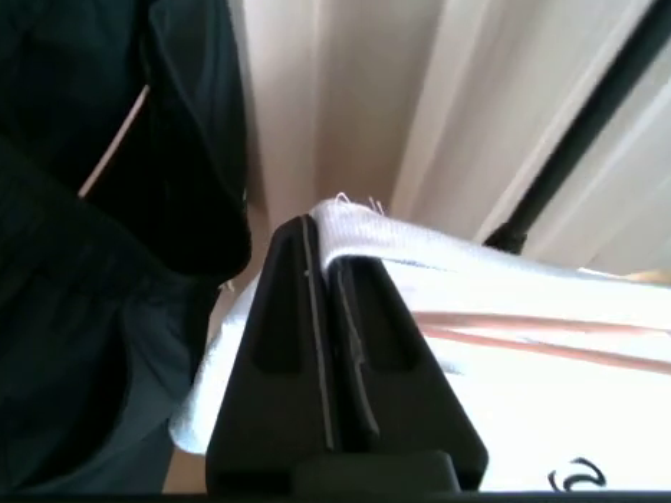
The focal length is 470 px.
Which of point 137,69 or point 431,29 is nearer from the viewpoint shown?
point 137,69

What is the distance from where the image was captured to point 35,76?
0.216 meters

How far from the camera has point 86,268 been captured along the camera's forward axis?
8.29 inches

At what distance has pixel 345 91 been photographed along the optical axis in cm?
58.8

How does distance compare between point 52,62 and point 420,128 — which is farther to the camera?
point 420,128

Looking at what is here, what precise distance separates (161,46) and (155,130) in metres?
0.050

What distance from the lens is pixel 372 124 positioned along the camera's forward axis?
0.640m

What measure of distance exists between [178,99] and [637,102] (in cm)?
64.2

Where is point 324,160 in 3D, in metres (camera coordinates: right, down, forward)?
(-0.019, -0.134, 0.687)

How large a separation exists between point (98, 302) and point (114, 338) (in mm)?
24

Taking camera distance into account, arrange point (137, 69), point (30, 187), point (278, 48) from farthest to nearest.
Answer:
point (278, 48) > point (137, 69) > point (30, 187)

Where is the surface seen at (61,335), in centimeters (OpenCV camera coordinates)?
(-13.2, 4.0, 20.9)

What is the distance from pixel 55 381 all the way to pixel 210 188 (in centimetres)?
14.2

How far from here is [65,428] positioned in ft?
0.725

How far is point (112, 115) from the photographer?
0.857 ft

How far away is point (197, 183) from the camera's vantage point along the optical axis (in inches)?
11.33

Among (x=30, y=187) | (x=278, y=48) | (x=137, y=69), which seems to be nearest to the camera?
(x=30, y=187)

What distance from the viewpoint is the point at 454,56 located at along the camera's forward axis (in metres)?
0.562

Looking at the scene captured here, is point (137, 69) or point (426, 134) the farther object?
point (426, 134)

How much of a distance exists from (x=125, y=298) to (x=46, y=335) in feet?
0.140

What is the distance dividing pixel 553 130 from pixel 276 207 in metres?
0.407

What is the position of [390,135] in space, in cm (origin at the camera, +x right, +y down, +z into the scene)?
(7.3, -16.1, 66.3)

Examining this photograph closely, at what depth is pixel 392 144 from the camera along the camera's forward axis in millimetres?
677
